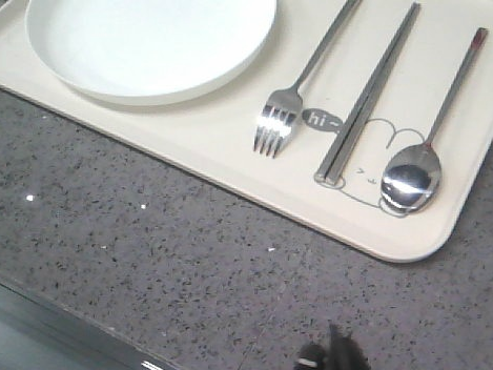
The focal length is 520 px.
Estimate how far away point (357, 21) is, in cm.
41.3
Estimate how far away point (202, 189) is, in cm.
34.0
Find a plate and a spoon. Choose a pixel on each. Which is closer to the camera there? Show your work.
Plate: at (123, 52), depth ≈ 39.0 cm
Spoon: at (411, 178), depth ≈ 33.5 cm
Compare the depths: 33.5 < 39.0
Closer to the camera: spoon
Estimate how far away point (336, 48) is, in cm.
40.0
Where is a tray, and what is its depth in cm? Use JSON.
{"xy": [203, 136], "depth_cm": 35.8}
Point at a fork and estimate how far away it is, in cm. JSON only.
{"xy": [280, 112], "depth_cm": 35.6}
